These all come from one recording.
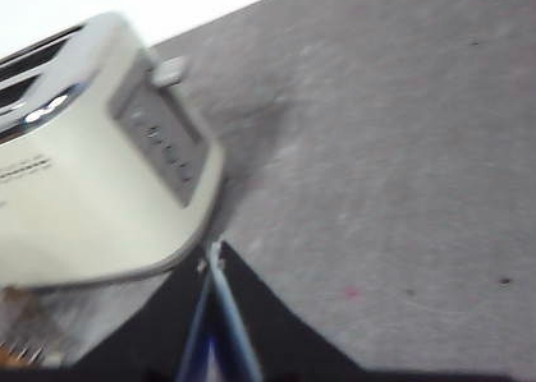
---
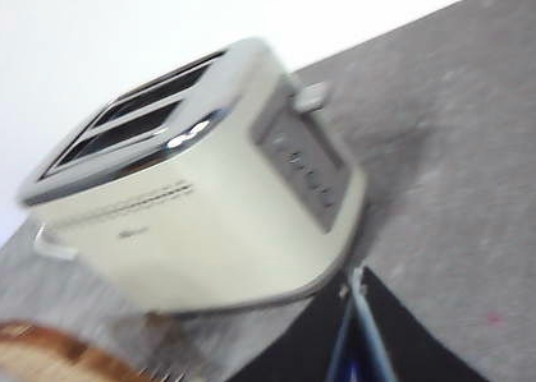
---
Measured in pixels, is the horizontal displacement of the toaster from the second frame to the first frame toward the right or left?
Left
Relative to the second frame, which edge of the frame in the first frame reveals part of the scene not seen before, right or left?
Right
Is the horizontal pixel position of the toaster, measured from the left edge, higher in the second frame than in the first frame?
Yes
